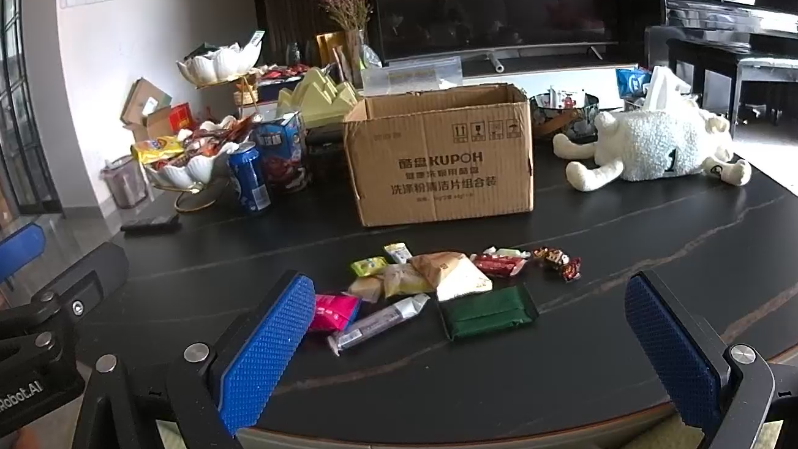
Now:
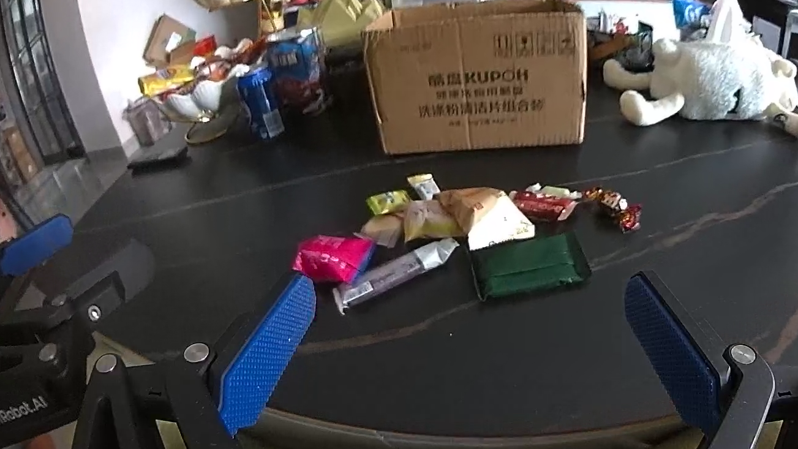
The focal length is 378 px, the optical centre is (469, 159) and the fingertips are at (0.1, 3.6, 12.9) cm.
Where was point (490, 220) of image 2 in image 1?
[454, 277]
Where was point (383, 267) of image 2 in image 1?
[369, 318]
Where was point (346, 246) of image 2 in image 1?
[336, 302]
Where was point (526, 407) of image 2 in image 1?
[491, 419]
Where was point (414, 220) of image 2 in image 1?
[392, 280]
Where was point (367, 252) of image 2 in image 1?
[354, 306]
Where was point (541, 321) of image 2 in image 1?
[499, 354]
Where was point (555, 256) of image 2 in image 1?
[509, 303]
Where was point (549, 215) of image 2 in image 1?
[503, 272]
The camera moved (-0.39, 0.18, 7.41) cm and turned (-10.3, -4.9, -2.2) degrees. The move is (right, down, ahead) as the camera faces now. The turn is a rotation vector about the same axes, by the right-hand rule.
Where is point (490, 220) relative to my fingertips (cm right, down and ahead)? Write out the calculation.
In image 1: (454, 277)
Lens distortion: too large to triangulate
Depth by eye ≈ 29.1 cm
Right of the camera = (x - centre x) × depth / focal length = (490 - 469) × 29.1 / 378 = 1.6 cm
Down from the camera = (y - centre y) × depth / focal length = (220 - 159) × 29.1 / 378 = 4.7 cm
From the fingertips = (right, down, depth) - fingertips = (1.6, 4.7, 29.1) - (0.1, 3.6, 12.9) = (1.5, 1.1, 16.2) cm
Would the fingertips close on that exact spot? no
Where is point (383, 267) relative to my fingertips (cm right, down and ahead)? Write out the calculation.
In image 1: (369, 318)
Lens distortion: too large to triangulate
Depth by eye ≈ 27.8 cm
Right of the camera ≈ -6.6 cm
Down from the camera ≈ 8.4 cm
From the fingertips = (right, down, depth) - fingertips = (-6.6, 8.4, 27.8) - (0.1, 3.6, 12.9) = (-6.7, 4.8, 14.9) cm
Would the fingertips close on that exact spot? no
